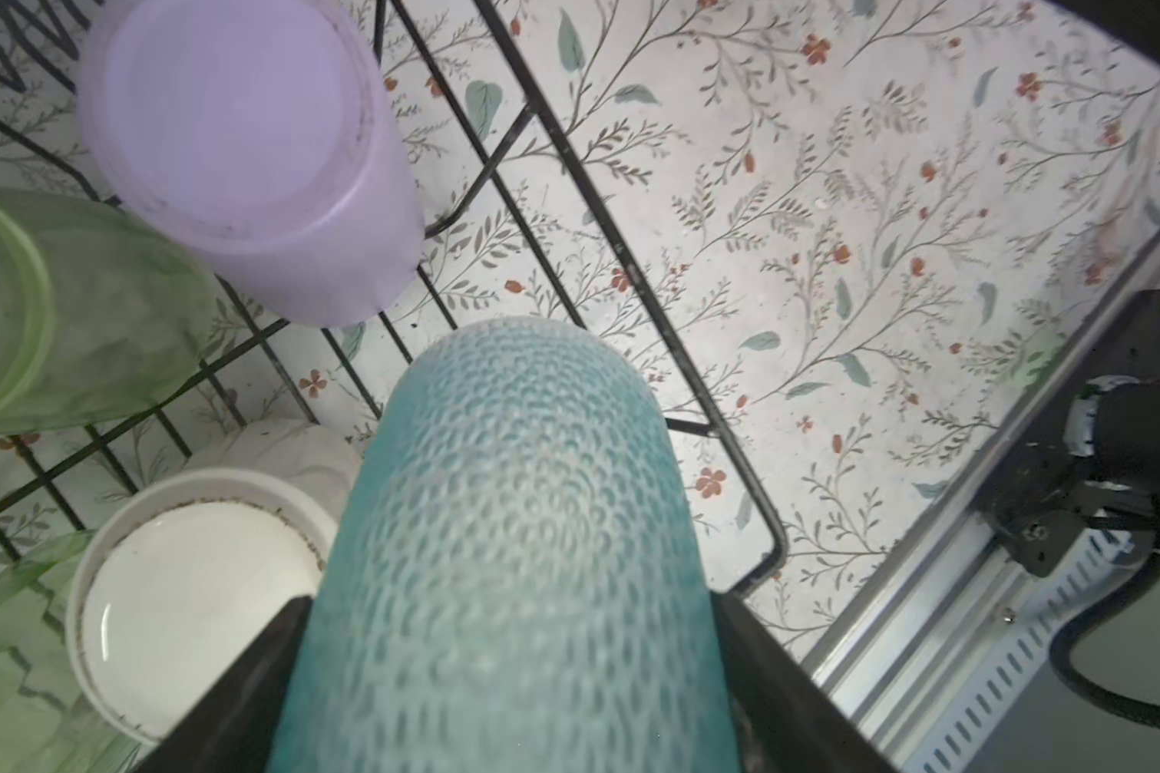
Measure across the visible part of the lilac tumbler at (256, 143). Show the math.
Physical size ~ 5.8 cm
Edge pixels: (183, 245), (348, 17)
Apparent size = sqrt((348 - 183)**2 + (245 - 17)**2) = 281 px
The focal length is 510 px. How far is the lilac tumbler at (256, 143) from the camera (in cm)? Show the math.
Distance = focal length * physical size / apparent size = 510 * 5.8 / 281 = 10.5 cm
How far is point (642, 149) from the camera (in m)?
0.292
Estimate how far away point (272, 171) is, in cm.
11.1
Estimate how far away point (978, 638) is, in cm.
33.6
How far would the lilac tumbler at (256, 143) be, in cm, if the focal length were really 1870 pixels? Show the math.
Distance = focal length * physical size / apparent size = 1870 * 5.8 / 281 = 38.6 cm
